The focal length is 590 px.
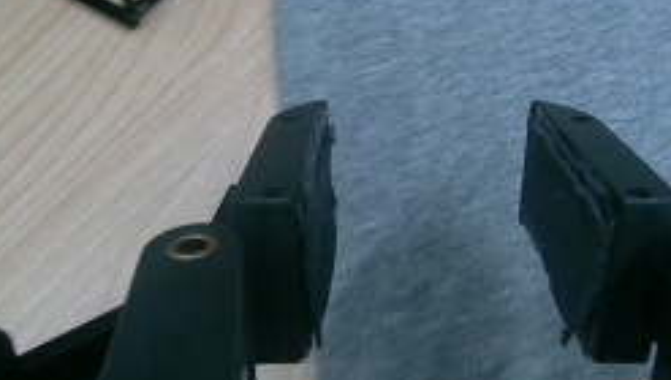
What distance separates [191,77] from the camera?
0.525 feet

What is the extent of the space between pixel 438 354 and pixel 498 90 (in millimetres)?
68

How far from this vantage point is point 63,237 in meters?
0.143

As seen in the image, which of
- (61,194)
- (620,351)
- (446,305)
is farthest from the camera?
(61,194)

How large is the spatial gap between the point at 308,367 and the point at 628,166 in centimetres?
7.6

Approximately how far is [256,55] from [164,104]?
0.027 m

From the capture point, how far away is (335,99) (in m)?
0.152

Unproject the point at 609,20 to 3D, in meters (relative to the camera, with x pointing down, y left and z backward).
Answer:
(-0.046, -0.075, -0.152)

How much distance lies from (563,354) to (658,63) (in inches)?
3.18

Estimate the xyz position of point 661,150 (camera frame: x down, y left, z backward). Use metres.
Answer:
(-0.009, -0.076, -0.130)

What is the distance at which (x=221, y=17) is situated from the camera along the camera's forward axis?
0.169 m

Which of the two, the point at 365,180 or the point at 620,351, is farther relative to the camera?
the point at 365,180

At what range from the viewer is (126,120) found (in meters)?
0.156

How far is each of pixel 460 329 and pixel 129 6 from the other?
12.3cm

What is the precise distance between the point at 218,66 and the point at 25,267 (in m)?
0.067

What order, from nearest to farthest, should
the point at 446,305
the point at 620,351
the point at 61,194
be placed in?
1. the point at 620,351
2. the point at 446,305
3. the point at 61,194

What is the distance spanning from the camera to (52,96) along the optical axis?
0.531 ft

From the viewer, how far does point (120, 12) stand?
0.550ft

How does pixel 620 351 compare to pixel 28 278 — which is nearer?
pixel 620 351

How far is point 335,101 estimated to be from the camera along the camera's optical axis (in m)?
0.152

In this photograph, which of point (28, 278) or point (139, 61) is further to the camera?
point (139, 61)

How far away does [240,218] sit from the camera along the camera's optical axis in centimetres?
7.8

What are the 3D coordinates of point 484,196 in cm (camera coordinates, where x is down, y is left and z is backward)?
(0.2, -3.5, -13.6)
